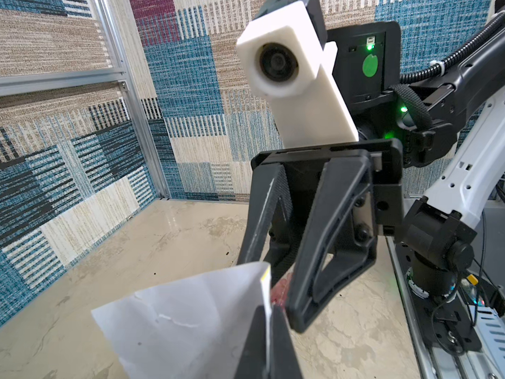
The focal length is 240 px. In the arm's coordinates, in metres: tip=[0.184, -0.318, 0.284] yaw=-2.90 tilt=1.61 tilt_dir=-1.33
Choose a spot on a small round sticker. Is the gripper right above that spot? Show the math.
Small round sticker: pixel (370, 64)
Spot straight below the gripper: (272, 318)
Gap right in the picture ≈ 0.095 m
Gap up in the picture ≈ 0.155 m
Picture right, in the arm's axes = (cos(yaw), sin(yaw)) = (cos(-2.90), sin(-2.90)) = (-0.971, -0.239)
Picture up, in the arm's axes = (-sin(yaw), cos(yaw)) = (0.239, -0.971)
Move = gap right × picture right + gap up × picture up = 0.095 × (-0.971, -0.239) + 0.155 × (0.239, -0.971) = (-0.055, -0.173) m
New position = tip + move = (0.184, -0.318) + (-0.055, -0.173) = (0.129, -0.491) m
Length of the move = √((-0.055)² + (-0.173)²) = 0.182 m
Lined up (within 0.02 m)? 0.182 ≥ 0.02, so no
